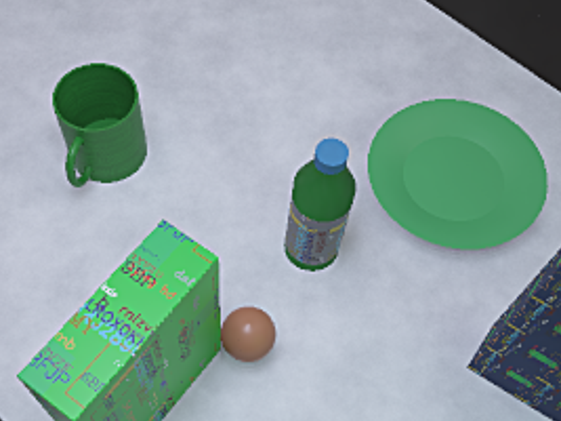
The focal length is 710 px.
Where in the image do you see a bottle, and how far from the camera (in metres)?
(320, 207), 0.680 metres

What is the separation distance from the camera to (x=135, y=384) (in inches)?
21.67

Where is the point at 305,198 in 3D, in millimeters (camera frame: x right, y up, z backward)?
(23, 10, -682)

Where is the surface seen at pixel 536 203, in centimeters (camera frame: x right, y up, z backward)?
(28.5, 0.5, -83.0)

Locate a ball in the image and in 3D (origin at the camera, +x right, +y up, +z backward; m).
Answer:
(248,333), at (-0.031, -0.119, -0.681)

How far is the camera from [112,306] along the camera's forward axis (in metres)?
0.528

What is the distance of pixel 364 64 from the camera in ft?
3.100

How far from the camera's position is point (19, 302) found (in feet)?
2.431

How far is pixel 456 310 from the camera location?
771 mm

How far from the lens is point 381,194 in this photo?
82.3 cm

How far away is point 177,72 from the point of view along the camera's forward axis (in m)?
0.920

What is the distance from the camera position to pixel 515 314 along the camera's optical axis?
0.620 meters
